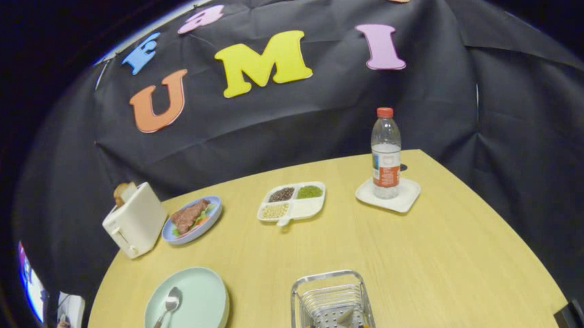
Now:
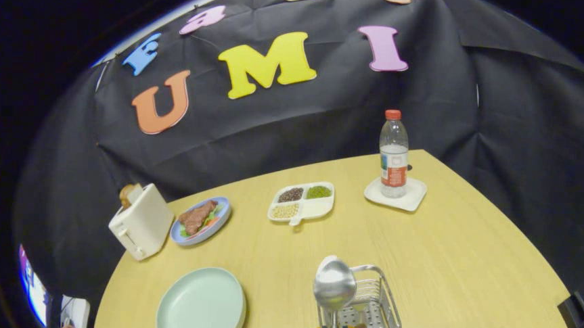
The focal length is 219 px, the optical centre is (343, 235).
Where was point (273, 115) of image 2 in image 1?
[268, 114]
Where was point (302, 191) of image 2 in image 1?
[293, 190]
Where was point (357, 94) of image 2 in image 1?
[353, 93]
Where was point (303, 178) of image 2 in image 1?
[295, 177]
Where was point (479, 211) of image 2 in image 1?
[474, 213]
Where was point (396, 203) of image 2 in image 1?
[387, 204]
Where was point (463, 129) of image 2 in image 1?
[461, 129]
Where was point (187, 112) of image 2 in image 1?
[183, 111]
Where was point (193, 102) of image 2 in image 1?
[189, 101]
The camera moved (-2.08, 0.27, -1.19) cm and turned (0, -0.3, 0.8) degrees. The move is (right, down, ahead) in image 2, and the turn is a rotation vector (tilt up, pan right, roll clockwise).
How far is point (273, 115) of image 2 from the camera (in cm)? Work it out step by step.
Same point in image 1: (268, 114)
Lens distortion: too large to triangulate
Depth: about 67.9 cm
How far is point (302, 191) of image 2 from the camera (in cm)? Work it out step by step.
Same point in image 1: (293, 190)
Lens distortion: too large to triangulate
Depth: about 56.9 cm
